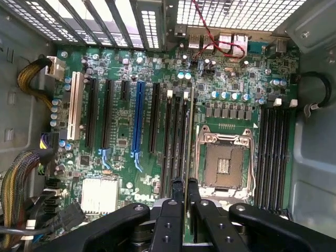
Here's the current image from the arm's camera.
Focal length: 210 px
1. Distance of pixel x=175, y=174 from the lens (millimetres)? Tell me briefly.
Its depth is about 269 millimetres.
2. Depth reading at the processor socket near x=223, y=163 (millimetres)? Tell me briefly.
I'd say 271 millimetres.
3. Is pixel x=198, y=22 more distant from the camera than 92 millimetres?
yes
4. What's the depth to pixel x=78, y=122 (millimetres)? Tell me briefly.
265 millimetres from the camera.
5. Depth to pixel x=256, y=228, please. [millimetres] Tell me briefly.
Roughly 93 millimetres from the viewpoint.
